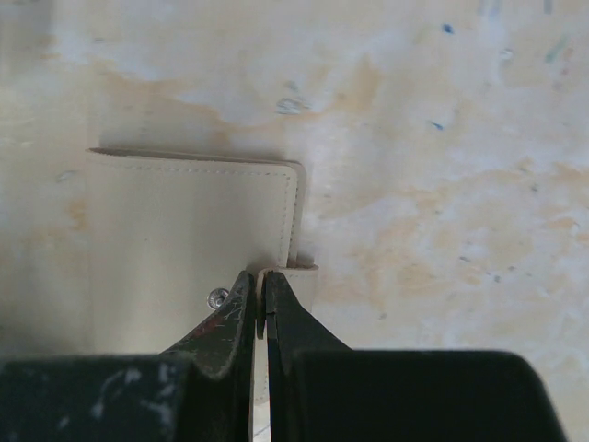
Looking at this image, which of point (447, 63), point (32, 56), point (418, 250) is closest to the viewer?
point (32, 56)

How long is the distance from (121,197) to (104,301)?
4.5cm

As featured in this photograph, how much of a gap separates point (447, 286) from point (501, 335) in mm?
42

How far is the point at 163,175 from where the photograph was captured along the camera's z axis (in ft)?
0.468

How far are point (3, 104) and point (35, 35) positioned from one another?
0.026m

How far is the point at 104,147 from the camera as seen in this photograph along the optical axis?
0.141 metres

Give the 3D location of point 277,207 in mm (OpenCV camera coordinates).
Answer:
(-7, -5, 153)

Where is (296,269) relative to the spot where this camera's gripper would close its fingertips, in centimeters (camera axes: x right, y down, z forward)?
(1.2, -0.2, 1.4)

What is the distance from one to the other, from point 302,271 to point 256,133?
58 millimetres

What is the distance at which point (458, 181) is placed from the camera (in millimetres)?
165

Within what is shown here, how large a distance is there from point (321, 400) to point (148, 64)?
0.438ft

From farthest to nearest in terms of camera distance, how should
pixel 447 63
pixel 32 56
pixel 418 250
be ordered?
pixel 418 250, pixel 447 63, pixel 32 56

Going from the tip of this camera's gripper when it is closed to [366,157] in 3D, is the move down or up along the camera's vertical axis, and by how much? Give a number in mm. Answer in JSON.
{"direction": "up", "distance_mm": 46}

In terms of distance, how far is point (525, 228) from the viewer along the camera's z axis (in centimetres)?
17.7

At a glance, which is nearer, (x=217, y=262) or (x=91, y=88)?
(x=91, y=88)

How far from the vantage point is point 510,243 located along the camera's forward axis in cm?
17.9

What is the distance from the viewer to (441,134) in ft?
0.518

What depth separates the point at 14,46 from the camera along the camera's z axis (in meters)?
0.126

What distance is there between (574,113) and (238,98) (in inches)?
5.27

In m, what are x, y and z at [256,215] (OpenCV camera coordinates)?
(-0.015, -0.002, 0.152)

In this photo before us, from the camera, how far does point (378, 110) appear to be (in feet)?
0.496

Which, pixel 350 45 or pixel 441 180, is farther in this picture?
pixel 441 180

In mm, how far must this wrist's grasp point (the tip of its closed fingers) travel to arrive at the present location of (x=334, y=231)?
36

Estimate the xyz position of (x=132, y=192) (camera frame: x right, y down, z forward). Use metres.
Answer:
(-0.060, -0.010, 0.143)

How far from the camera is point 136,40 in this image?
5.18 inches

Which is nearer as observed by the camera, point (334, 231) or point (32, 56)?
point (32, 56)

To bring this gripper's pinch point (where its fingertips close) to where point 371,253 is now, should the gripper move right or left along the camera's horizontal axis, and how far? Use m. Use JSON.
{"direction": "right", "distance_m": 0.043}
